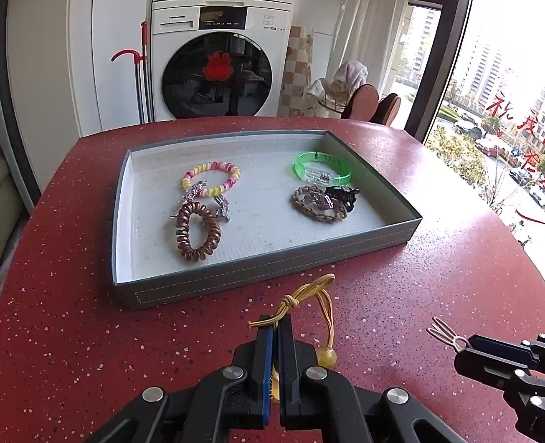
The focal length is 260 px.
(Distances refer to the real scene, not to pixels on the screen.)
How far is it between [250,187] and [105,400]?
251mm

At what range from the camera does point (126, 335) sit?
15.4cm

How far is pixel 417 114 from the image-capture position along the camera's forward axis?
0.932 m

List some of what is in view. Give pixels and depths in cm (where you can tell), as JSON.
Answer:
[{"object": "tan braided bracelet", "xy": [318, 205]}, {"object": "round amber bead", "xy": [326, 358]}, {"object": "translucent green wristband", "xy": [322, 166]}, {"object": "red speckled round table", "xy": [462, 262], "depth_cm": 25.4}]

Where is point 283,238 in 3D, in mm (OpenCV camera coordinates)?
(10, 16, 239)

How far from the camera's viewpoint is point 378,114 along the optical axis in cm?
89.6

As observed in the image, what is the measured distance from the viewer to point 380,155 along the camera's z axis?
0.434m

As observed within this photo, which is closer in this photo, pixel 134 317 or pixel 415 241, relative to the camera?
pixel 134 317

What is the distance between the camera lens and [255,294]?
0.196 meters

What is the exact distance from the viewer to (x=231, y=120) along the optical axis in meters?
0.463

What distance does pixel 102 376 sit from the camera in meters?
0.127

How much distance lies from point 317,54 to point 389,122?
596 millimetres

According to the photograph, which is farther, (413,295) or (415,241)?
(415,241)

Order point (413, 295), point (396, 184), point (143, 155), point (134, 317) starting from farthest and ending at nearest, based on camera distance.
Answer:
1. point (396, 184)
2. point (143, 155)
3. point (413, 295)
4. point (134, 317)

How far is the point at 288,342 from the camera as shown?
8.8 centimetres

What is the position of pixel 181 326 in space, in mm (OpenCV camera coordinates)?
(-67, 74, 167)

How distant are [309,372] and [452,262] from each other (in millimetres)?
273

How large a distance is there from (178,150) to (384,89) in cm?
111.7
